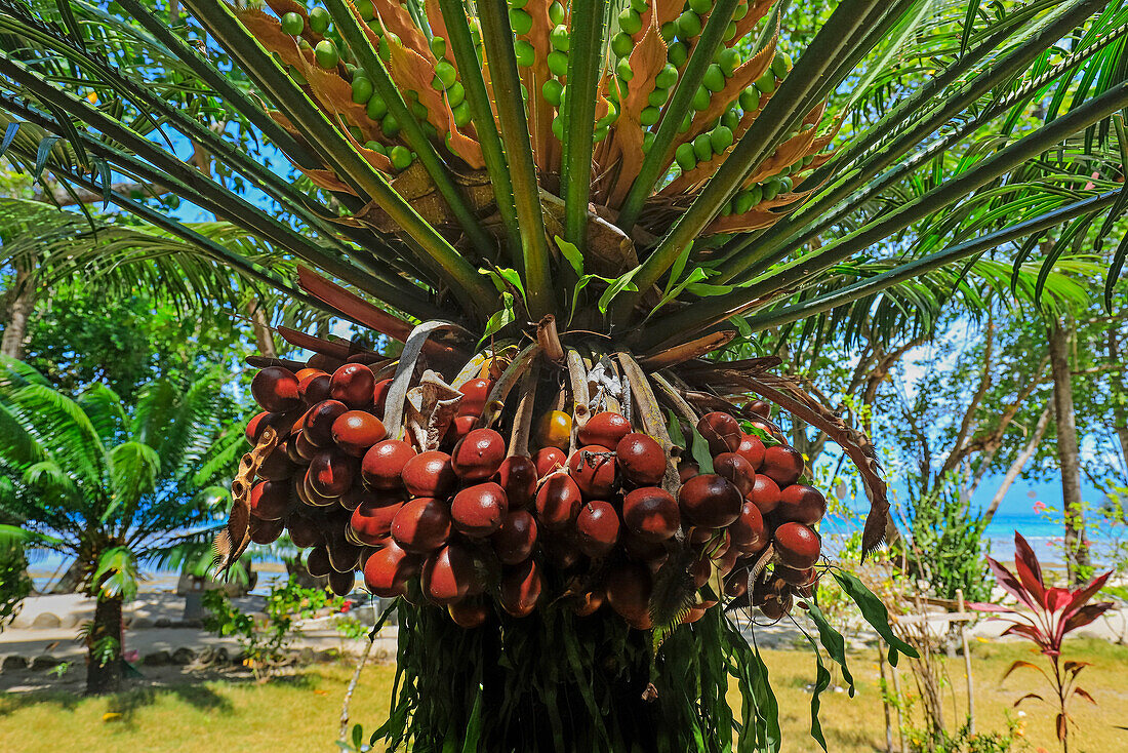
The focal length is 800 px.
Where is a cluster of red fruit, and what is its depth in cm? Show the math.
Location: (518, 505)
Endpoints: (260, 473), (815, 541)
Size in the image = √((815 − 260)² + (541 − 473)²) = 559 px
Real size ≈ 46.5 cm
Distance from the camera = focal length × real size ÷ size in the image = 800 × 46.5 ÷ 559 = 66.5 cm
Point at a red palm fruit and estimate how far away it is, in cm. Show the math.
Location: (710, 501)
Endpoints: (678, 493), (739, 508)
Size in the image = √((739 − 678)² + (508 − 493)²) = 63 px
Real size ≈ 5.1 cm
Distance from the camera = focal length × real size ÷ size in the image = 800 × 5.1 ÷ 63 = 64.8 cm
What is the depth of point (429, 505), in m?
0.65
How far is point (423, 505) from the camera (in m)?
0.65
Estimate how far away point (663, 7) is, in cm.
73.7
